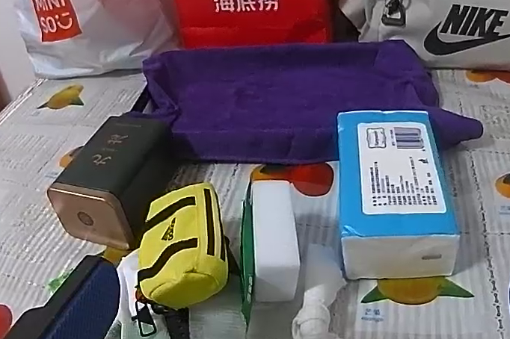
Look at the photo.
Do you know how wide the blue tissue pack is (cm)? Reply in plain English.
To grasp the blue tissue pack, the gripper must open about 8.8 cm.
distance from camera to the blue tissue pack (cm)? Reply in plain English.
From the lens, the blue tissue pack is about 32.4 cm away.
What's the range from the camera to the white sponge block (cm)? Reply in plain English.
The white sponge block appears at a camera distance of 31.5 cm.
